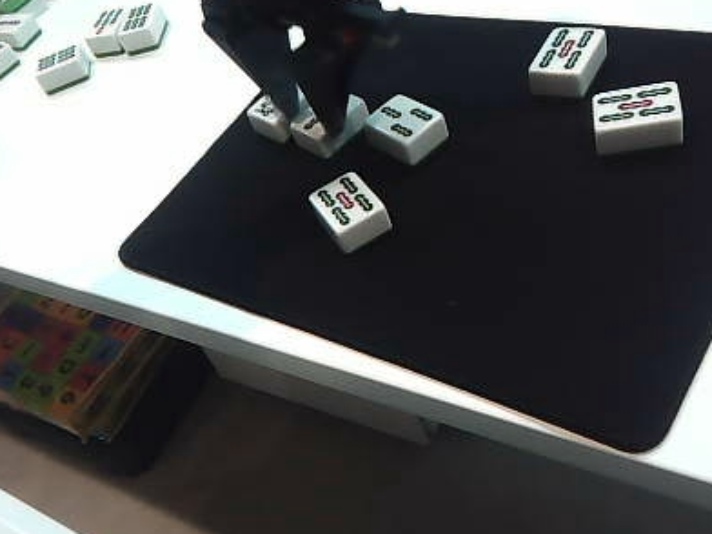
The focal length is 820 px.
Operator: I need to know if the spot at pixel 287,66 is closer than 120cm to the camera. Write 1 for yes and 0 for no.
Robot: 1
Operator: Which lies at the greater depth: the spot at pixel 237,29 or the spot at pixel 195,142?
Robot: The spot at pixel 195,142 lies farther out.
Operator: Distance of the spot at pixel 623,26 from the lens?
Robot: 56.1cm from the camera.
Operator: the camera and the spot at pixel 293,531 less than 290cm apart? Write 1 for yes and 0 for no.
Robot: 1
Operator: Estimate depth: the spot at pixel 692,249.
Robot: Roughly 42.3cm.
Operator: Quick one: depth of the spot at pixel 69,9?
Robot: Roughly 85.3cm from the viewpoint.
